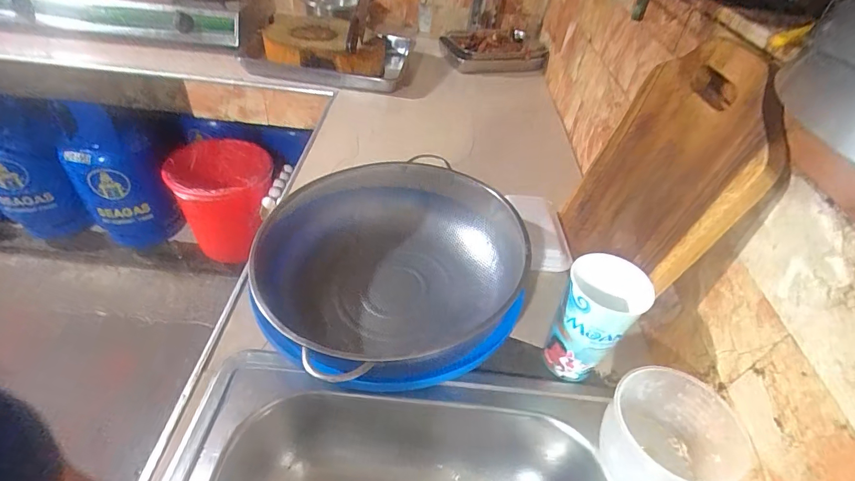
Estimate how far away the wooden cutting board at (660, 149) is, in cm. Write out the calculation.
Edges: (757, 51), (626, 258)
Physical size ≈ 31.5 cm
Apparent size = √((757 − 626)² + (258 − 51)²) = 245 px
Focal length ≈ 420 px
Depth = focal length × physical size ÷ apparent size = 420 × 31.5 ÷ 245 = 54.0 cm
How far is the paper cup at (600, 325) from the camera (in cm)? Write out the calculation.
Edges: (640, 268), (547, 368)
Physical size ≈ 16.7 cm
Apparent size = √((640 − 547)² + (368 − 268)²) = 137 px
Depth = focal length × physical size ÷ apparent size = 420 × 16.7 ÷ 137 = 51.2 cm
